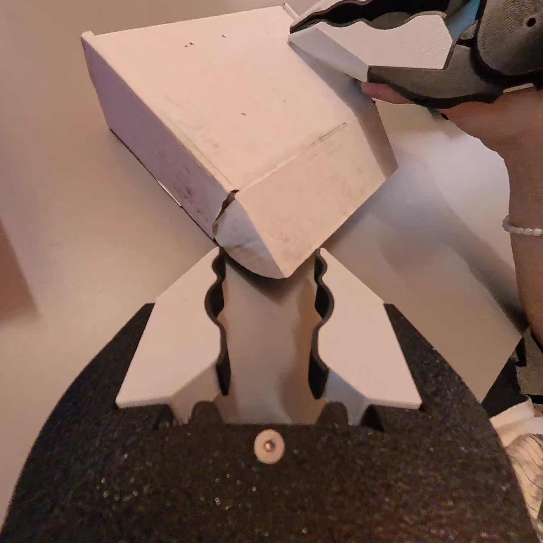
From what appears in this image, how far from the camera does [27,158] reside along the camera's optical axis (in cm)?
14.4

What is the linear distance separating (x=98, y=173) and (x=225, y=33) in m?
0.117

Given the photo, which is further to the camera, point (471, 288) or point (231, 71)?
point (471, 288)

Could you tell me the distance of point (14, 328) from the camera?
0.116 m

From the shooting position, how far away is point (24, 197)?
0.136 m

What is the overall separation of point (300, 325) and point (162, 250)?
0.101 meters

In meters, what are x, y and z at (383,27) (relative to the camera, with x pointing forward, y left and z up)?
(0.170, -0.075, 0.163)

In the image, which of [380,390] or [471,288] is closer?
[380,390]

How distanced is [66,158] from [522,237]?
0.339 m

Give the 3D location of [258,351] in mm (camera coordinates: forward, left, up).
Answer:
(152, 8, -50)

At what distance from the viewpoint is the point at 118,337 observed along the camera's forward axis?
0.078 metres

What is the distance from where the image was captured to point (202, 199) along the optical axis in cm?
13.9

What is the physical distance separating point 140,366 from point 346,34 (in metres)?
0.208

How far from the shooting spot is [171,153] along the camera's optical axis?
133 millimetres

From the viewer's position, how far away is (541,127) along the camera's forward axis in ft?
0.519

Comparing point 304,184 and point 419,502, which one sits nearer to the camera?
point 419,502

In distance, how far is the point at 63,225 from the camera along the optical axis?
13.8 cm

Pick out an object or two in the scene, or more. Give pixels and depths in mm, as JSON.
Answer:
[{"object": "shut white mailer box", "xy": [231, 124], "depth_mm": 136}]
